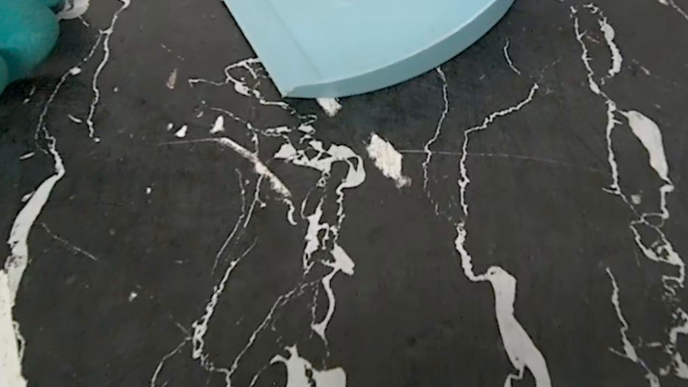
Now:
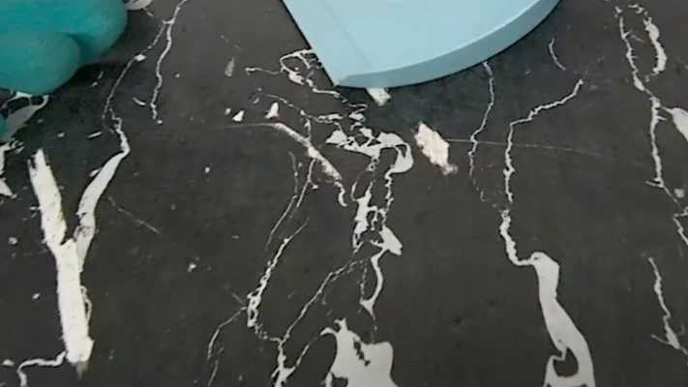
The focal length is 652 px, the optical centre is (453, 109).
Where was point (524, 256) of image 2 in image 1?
[480, 271]
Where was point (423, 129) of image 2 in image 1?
[375, 140]
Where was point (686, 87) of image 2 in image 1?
[642, 89]
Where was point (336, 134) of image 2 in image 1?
[284, 148]
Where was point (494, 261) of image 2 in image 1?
[450, 277]
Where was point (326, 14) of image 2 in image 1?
[273, 21]
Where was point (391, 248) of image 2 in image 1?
[343, 267]
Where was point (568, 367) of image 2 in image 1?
[526, 385]
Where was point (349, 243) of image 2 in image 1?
[300, 264]
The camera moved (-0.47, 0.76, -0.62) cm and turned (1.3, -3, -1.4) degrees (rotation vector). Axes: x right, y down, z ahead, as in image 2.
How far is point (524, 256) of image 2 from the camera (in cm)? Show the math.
Same point in image 1: (480, 271)
Lens distortion: small, but non-square pixels can throw off triangulation
Estimated depth ≈ 19.6 cm
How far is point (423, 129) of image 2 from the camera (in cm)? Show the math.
Same point in image 1: (375, 140)
Lens distortion: small
With the camera's turn undone = (375, 140) rotated by (-1.3, 3, 1.4) degrees = (408, 153)
Parallax in y = 153 − 129 = 24 px
Pixels from centre = 153 − 109 = 44 px
Depth = (focal length × move down − pixels from centre × move ahead) ÷ parallax = (652 × 0.76 − 44 × (-0.62)) ÷ 24 = (495.52 − (-27.28)) ÷ 24 = 522.8 ÷ 24 = 21.8 cm
